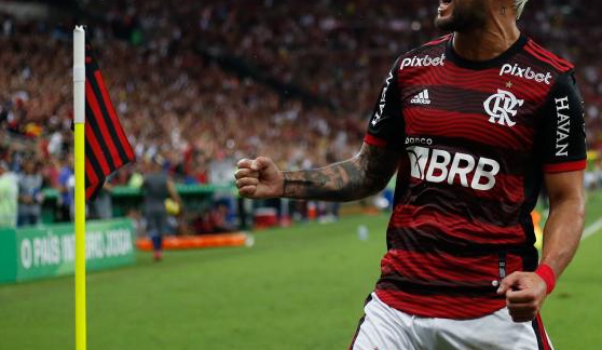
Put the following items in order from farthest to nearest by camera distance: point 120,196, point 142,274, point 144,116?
1. point 144,116
2. point 120,196
3. point 142,274

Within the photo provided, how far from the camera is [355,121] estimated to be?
1986 inches

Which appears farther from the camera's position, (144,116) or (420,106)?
(144,116)

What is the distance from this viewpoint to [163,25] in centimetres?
4546

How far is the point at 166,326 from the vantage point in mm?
12123

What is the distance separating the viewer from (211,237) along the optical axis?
25528 millimetres

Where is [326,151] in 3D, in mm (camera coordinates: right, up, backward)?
(962, 880, -43141)

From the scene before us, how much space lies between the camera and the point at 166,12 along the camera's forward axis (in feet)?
149

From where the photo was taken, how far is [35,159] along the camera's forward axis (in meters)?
22.1

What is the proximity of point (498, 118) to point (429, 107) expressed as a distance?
260mm

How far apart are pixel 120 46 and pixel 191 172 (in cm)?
1137

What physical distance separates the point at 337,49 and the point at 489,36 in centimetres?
5099

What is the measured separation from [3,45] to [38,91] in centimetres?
296

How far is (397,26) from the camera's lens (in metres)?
55.5

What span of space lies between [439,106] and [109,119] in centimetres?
326

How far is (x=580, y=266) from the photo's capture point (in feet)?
58.4

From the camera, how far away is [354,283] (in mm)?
16000

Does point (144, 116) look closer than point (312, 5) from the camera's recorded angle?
Yes

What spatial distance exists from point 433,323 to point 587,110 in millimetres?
55253

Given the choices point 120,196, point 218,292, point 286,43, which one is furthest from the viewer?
point 286,43

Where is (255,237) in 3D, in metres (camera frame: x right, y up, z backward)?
(-1.13, -1.53, -28.10)

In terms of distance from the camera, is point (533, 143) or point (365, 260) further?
point (365, 260)

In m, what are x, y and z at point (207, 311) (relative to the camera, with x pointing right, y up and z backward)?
(-1.09, -1.60, -13.34)
